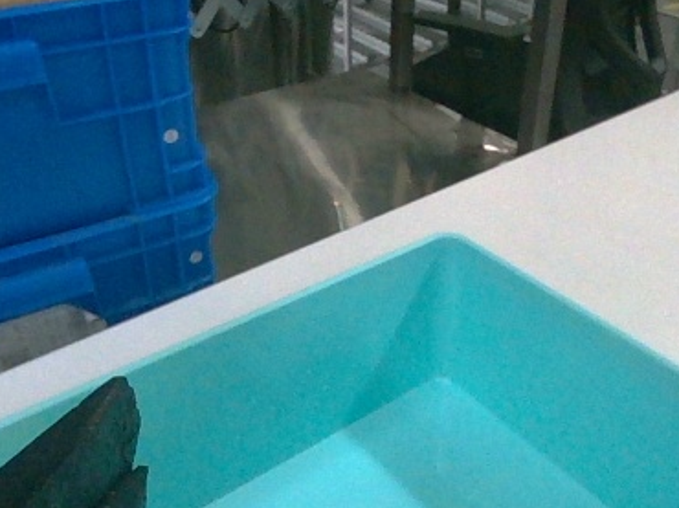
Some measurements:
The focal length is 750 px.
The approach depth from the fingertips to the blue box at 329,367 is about 8.7 inches.
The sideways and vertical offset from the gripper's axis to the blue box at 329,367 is 1.4 inches to the left and 7.6 inches down.
